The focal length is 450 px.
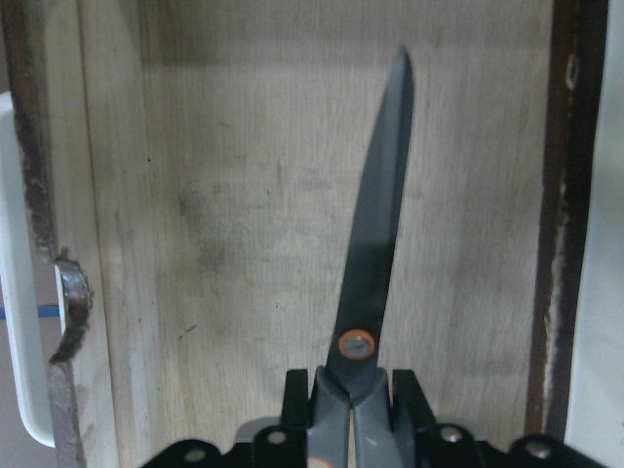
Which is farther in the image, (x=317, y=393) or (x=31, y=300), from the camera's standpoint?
(x=31, y=300)

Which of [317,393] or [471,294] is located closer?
[317,393]

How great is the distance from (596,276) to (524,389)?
0.436 ft

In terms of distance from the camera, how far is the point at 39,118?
0.157 meters

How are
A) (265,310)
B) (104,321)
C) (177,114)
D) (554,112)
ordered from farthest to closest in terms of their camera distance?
(265,310) → (177,114) → (104,321) → (554,112)

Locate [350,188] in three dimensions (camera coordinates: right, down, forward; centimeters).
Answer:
(1.7, -2.2, 22.6)

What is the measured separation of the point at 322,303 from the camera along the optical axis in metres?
0.239

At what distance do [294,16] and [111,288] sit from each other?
0.149 meters

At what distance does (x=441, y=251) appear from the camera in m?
0.232

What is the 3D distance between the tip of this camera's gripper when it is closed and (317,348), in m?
0.085

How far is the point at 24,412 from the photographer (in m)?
0.212

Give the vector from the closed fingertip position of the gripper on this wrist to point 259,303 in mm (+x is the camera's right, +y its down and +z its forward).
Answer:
(-42, -21, 80)

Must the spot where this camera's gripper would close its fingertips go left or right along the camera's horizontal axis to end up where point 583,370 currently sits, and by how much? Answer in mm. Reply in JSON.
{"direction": "right", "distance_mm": 77}

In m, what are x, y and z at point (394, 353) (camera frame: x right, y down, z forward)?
(0.042, 0.065, 0.245)

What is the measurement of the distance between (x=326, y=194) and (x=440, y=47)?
0.087 meters

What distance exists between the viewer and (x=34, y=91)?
15.5cm

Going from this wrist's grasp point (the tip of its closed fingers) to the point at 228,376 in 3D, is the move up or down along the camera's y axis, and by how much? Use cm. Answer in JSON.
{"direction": "down", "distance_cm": 2.1}

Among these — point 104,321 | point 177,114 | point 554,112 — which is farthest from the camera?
point 177,114

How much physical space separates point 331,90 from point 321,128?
1.8 cm

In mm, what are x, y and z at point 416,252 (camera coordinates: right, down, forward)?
(52, 10, 233)

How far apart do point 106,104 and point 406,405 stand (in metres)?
0.164

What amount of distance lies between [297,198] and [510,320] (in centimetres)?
13.0

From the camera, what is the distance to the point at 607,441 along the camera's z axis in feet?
0.480

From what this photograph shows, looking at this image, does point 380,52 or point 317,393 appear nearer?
point 317,393

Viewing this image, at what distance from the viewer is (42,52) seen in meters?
0.155

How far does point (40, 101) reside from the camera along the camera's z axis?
156mm

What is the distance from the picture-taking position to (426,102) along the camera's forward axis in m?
0.217
